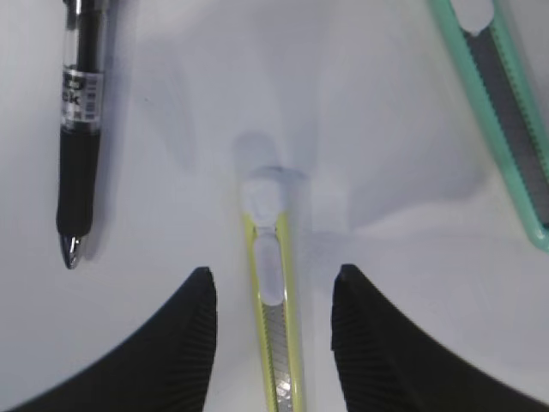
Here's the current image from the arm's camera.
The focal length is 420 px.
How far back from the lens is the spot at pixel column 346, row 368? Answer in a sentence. Looking through the camera, the spot at pixel column 346, row 368 is about 10.3 cm away.
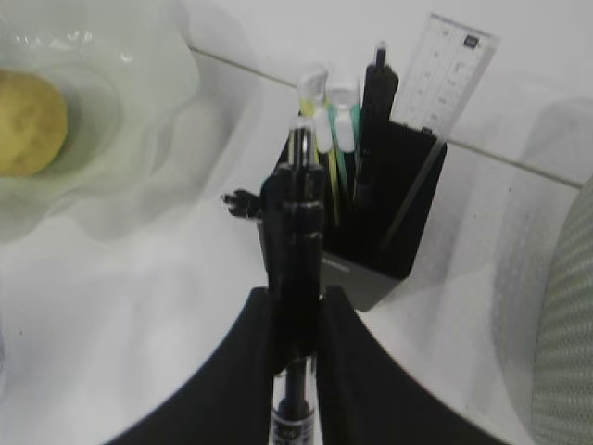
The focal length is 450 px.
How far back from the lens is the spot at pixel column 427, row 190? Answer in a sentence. Looking through the camera, the spot at pixel column 427, row 190 is about 21.7 cm away.
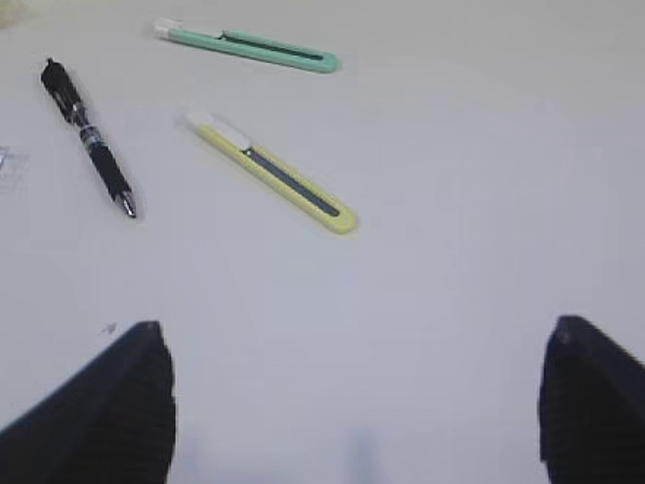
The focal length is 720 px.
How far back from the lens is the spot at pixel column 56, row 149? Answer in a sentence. Looking through the camera, the spot at pixel column 56, row 149 is about 43.9 cm away.
